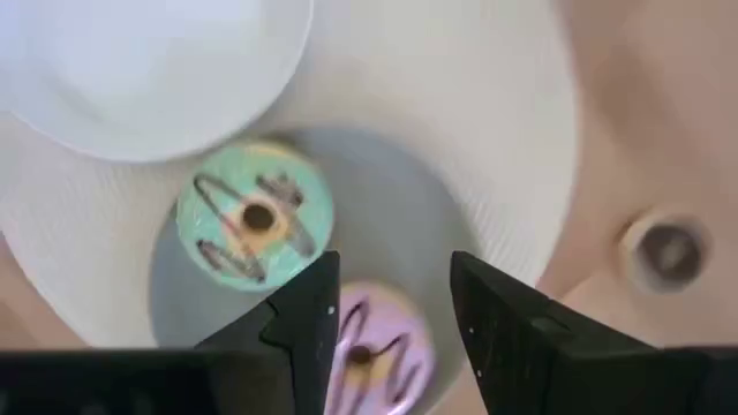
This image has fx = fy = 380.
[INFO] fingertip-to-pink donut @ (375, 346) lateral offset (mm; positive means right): -6
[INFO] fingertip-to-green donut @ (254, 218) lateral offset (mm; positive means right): -71
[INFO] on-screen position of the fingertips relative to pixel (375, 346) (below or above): above
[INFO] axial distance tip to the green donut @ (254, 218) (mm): 88
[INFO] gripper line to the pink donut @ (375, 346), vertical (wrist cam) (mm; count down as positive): 92
